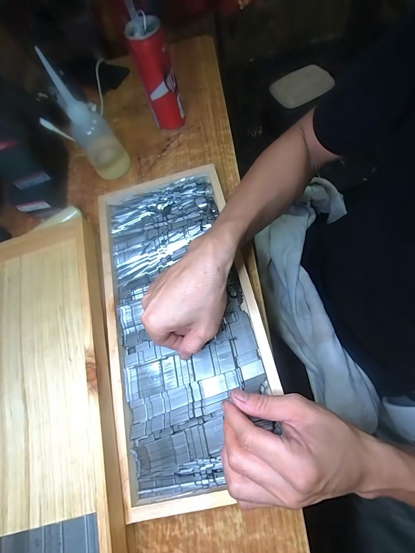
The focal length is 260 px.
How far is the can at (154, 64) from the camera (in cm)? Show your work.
Edges: (138, 14), (176, 129)
True span ≈ 20.0 cm
Span in the image = sqrt((176 - 138)^2 + (129 - 14)^2) = 121 px
Distance = focal length * true span / span in the image = 260 * 20.0 / 121 = 43.0 cm
